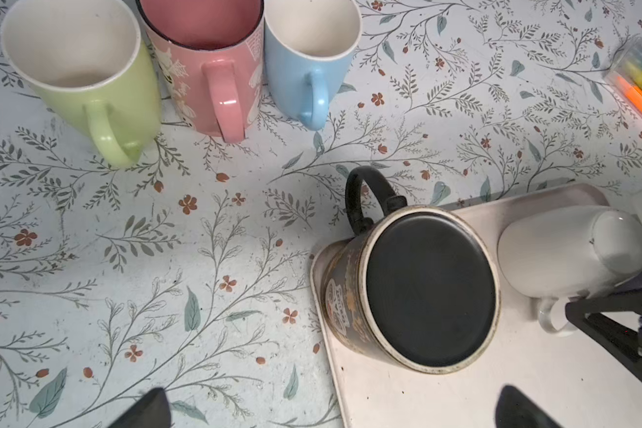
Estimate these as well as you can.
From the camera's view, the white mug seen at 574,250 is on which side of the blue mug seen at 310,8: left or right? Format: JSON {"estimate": "right"}
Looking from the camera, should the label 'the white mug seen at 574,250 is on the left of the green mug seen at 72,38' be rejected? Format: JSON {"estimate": "yes"}
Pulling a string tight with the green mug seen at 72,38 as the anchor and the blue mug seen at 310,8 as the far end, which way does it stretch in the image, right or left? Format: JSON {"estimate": "right"}
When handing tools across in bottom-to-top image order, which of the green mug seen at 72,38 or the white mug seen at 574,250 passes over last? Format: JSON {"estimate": "the green mug"}
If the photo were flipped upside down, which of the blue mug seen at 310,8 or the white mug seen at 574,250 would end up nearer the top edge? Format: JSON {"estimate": "the white mug"}
